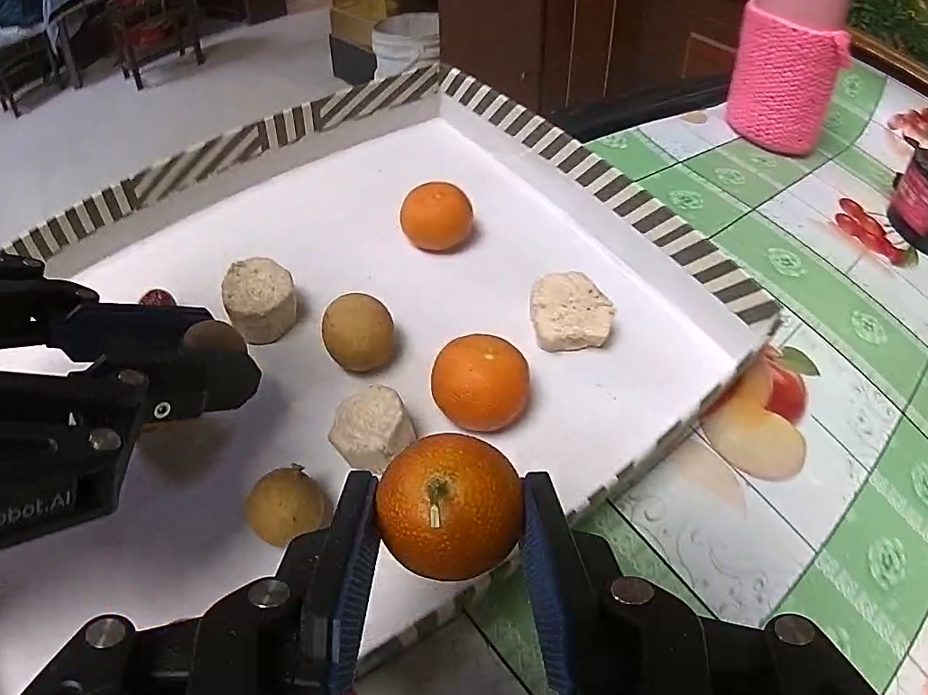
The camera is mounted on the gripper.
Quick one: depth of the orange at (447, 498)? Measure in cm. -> Somewhere near 10.0 centimetres.
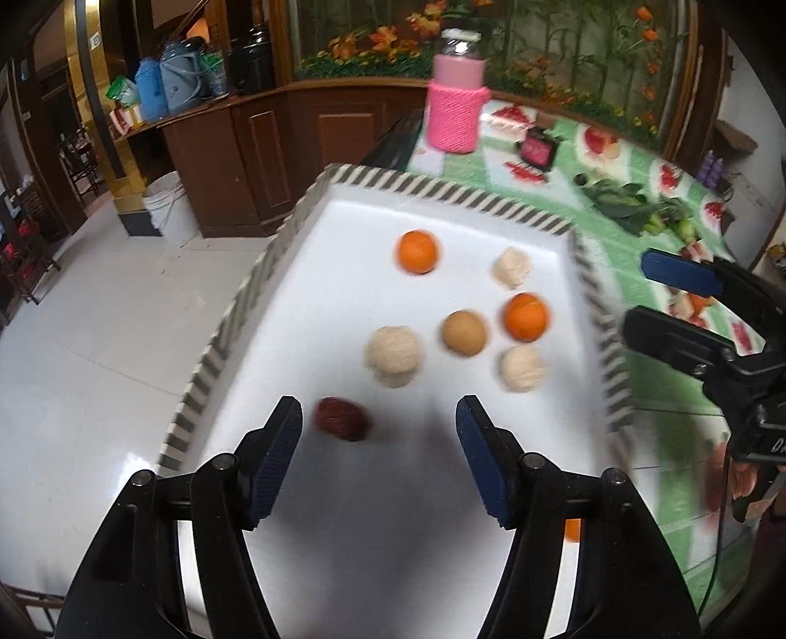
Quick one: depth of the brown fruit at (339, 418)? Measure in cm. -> Somewhere near 13.4 centimetres.
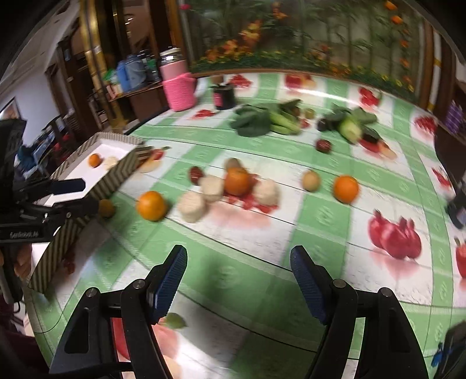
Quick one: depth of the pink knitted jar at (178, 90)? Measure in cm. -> Somewhere near 39.1 centimetres.
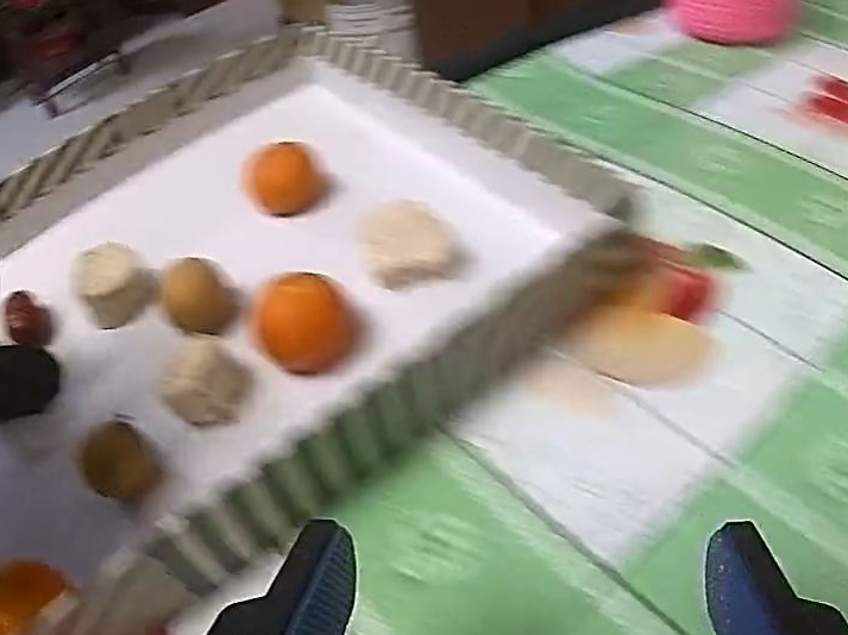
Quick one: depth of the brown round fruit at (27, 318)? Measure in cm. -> Somewhere near 23.9 centimetres.
